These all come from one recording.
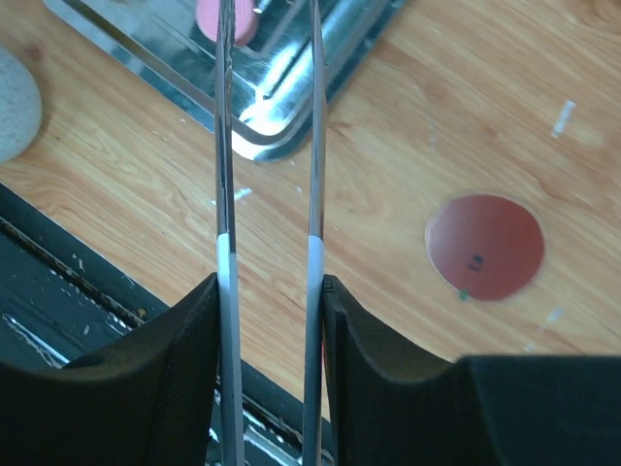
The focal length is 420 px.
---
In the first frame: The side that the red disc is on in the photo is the right.
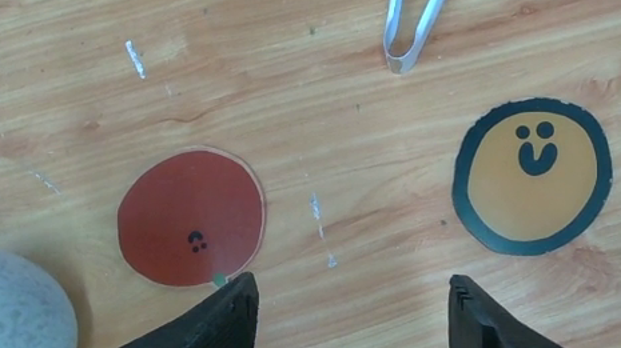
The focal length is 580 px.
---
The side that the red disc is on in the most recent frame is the left.
